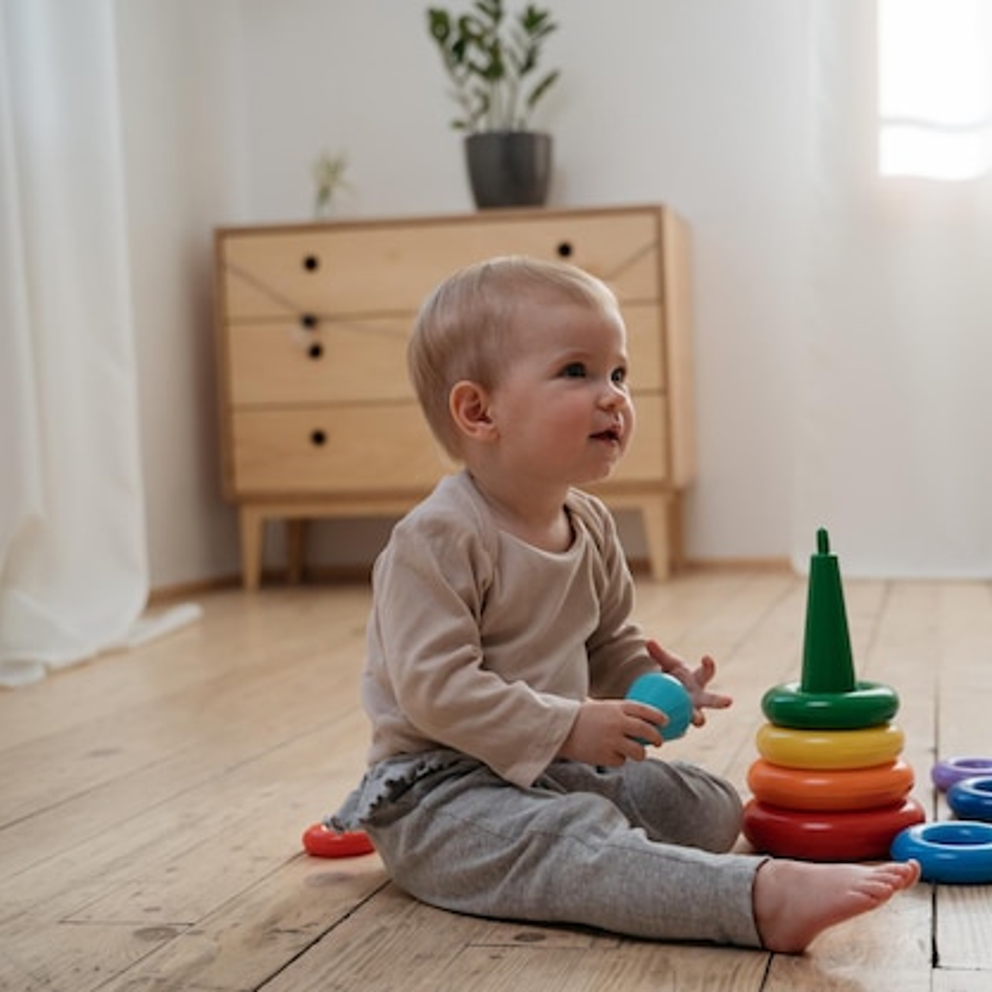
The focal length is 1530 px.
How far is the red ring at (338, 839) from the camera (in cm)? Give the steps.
Edge pixels: (301, 841), (371, 841)
True size ~ 5.8 cm
Size in pixels = 371 - 301 = 70 px
Depth = focal length * true size / size in pixels = 1530 * 5.8 / 70 = 126.8 cm
